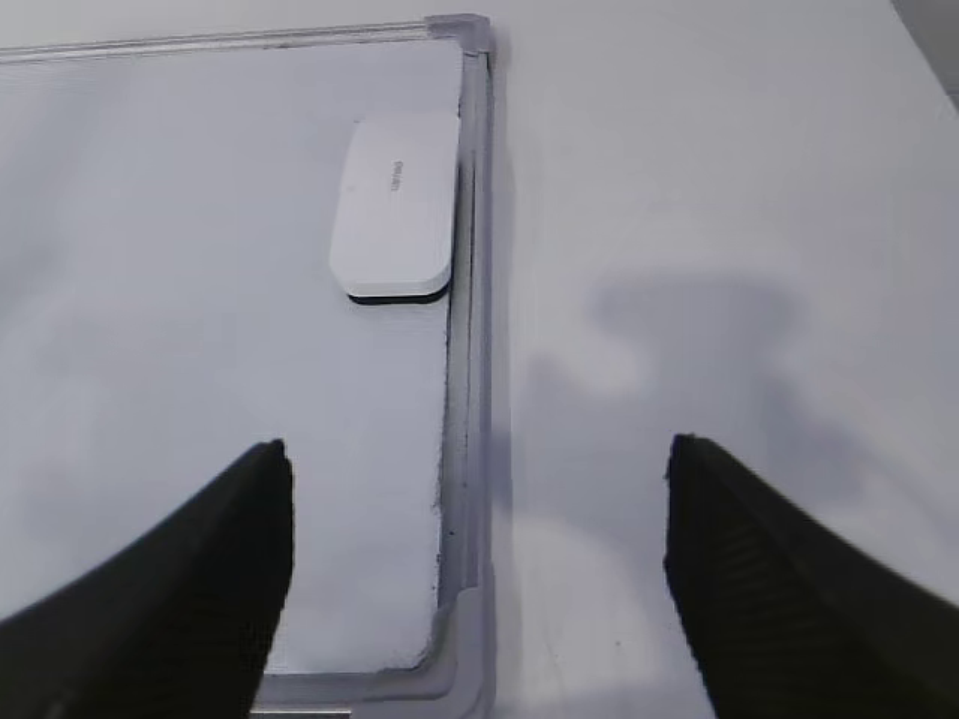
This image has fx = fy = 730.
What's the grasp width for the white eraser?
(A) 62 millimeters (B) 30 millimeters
(A)

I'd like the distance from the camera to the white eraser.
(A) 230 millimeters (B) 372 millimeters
(B)

